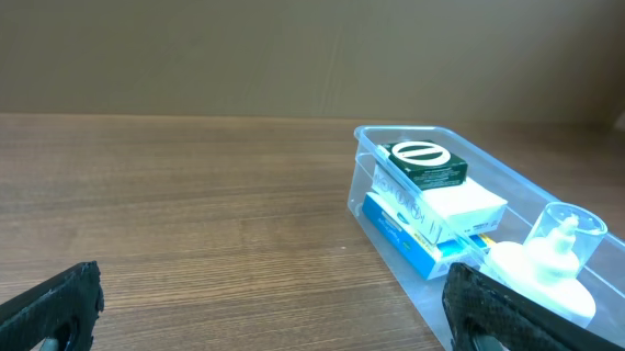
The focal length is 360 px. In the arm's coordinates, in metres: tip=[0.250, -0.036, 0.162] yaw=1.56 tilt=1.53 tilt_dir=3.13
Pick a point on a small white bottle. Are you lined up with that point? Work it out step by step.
Small white bottle: pixel (538, 267)
Where the gripper would land, going straight down: below the image
Error right in the image ≈ 0.167 m
Error up in the image ≈ 0.091 m
Image right, in the arm's axes = (cos(yaw), sin(yaw)) = (cos(1.56), sin(1.56)) = (0.011, 1.000)
Image up, in the arm's axes = (-sin(yaw), cos(yaw)) = (-1.000, 0.011)
Move = error right × image right + error up × image up = 0.167 × (0.011, 1.000) + 0.091 × (-1.000, 0.011) = (-0.089, 0.168) m
Goal = tip + move = (0.250, -0.036) + (-0.089, 0.168) = (0.161, 0.132) m
Length of the move = √((-0.089)² + 0.168²) = 0.190 m
Lined up (within 0.02 m)? 0.190 ≥ 0.02, so no
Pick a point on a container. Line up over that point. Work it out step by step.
Container: pixel (601, 275)
Where the gripper would land, going straight down: below the image
Error right in the image ≈ 0.257 m
Error up in the image ≈ 0.128 m
Image right, in the arm's axes = (cos(yaw), sin(yaw)) = (cos(1.56), sin(1.56)) = (0.011, 1.000)
Image up, in the arm's axes = (-sin(yaw), cos(yaw)) = (-1.000, 0.011)
Move = error right × image right + error up × image up = 0.257 × (0.011, 1.000) + 0.128 × (-1.000, 0.011) = (-0.125, 0.258) m
Goal = tip + move = (0.250, -0.036) + (-0.125, 0.258) = (0.125, 0.222) m
Length of the move = √((-0.125)² + 0.258²) = 0.287 m
Lined up to begin with (within 0.02 m)? 0.287 ≥ 0.02, so no
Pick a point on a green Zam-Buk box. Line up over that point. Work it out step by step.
Green Zam-Buk box: pixel (433, 168)
Where the gripper would land, going straight down: below the image
Error right in the image ≈ 0.156 m
Error up in the image ≈ 0.226 m
Image right, in the arm's axes = (cos(yaw), sin(yaw)) = (cos(1.56), sin(1.56)) = (0.011, 1.000)
Image up, in the arm's axes = (-sin(yaw), cos(yaw)) = (-1.000, 0.011)
Move = error right × image right + error up × image up = 0.156 × (0.011, 1.000) + 0.226 × (-1.000, 0.011) = (-0.224, 0.158) m
Goal = tip + move = (0.250, -0.036) + (-0.224, 0.158) = (0.026, 0.122) m
Length of the move = √((-0.224)² + 0.158²) = 0.274 m
Lined up to begin with (within 0.02 m)? 0.274 ≥ 0.02, so no
